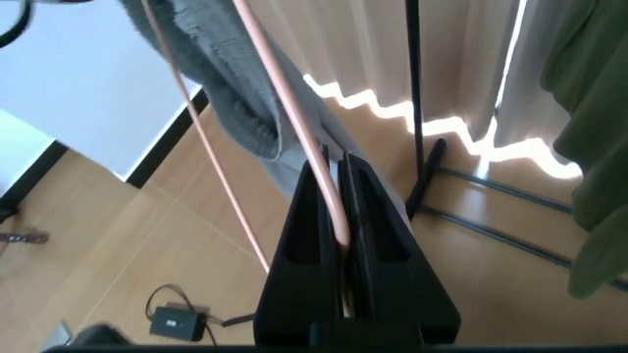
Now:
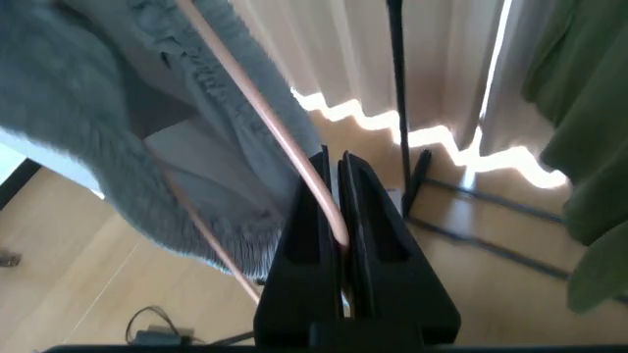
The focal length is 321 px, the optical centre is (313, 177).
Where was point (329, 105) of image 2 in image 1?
[344, 94]
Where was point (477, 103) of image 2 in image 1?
[493, 94]
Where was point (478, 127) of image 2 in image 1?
[493, 118]
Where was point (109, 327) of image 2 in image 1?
[130, 302]
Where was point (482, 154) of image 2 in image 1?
[496, 144]
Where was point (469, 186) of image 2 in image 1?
[483, 176]
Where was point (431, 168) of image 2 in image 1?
[445, 156]
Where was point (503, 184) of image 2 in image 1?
[518, 174]
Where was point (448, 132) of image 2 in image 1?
[463, 123]
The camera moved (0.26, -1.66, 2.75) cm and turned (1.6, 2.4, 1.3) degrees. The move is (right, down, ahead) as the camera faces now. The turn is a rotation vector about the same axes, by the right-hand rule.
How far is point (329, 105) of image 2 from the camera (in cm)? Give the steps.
Same point in image 1: (344, 94)
Lens distortion: small
Corrected for the turn = (344, 94) rotated by (-1.6, -2.4, -1.3) degrees = (329, 103)
Disparity in y = 103 − 105 = -2 px, too small to triangulate
Estimated depth ≈ 135.2 cm
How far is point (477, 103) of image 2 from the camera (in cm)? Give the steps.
Same point in image 1: (493, 94)
Lens distortion: small
Corrected for the turn = (493, 94) rotated by (-1.6, -2.4, -1.3) degrees = (473, 101)
Disparity in x = 473 − 477 = -4 px, too small to triangulate
Estimated depth ≈ 91.1 cm
